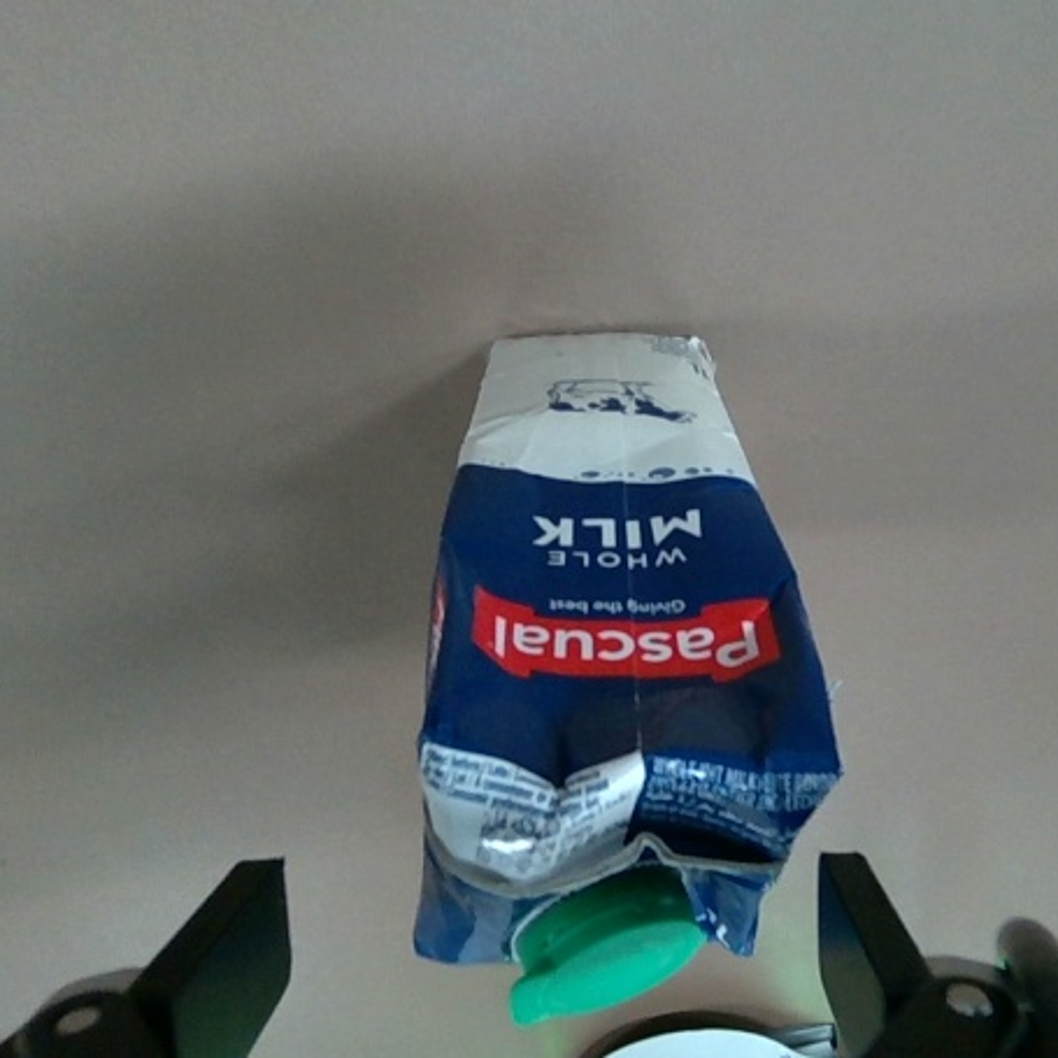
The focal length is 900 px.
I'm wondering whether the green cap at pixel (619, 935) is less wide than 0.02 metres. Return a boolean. false
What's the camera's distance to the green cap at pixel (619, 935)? About 144 millimetres.
